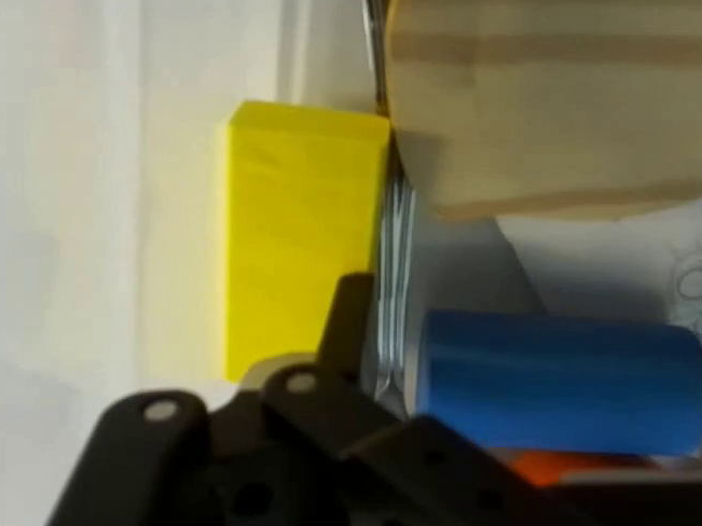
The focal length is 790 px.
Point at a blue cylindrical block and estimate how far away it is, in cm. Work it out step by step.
Location: (562, 379)
Endpoints: (561, 451), (568, 317)
Size in the image = sqrt((568 - 561)^2 + (451 - 317)^2) = 134 px
Physical size: about 2.9 cm
Depth = focal length * physical size / size in the image = 790 * 2.9 / 134 = 17.1 cm
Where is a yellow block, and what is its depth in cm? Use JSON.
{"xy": [303, 231], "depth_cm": 15.5}
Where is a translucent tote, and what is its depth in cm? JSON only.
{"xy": [18, 133], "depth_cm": 16.8}
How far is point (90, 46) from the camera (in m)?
0.163
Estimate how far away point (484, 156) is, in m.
0.162
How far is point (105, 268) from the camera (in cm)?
18.2
